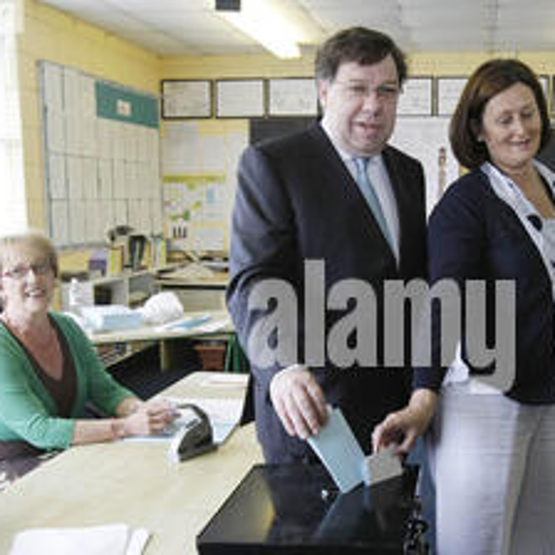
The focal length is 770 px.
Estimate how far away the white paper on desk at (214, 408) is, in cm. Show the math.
Endpoints: (130, 439), (243, 401)
Real span ≈ 31.0 cm
Span in pixels = sqrt((243 - 130)^2 + (439 - 401)^2) = 119 px
Depth = focal length * real span / span in pixels = 770 * 31.0 / 119 = 200.6 cm
